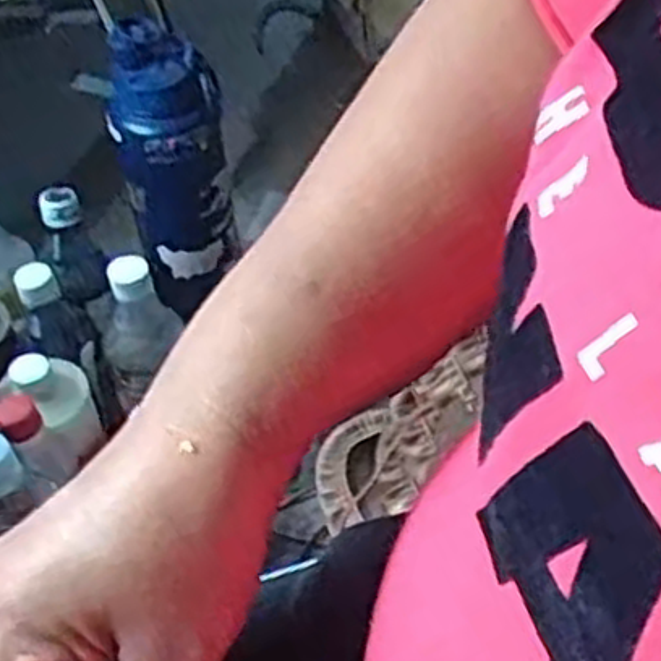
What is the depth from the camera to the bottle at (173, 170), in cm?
93.0
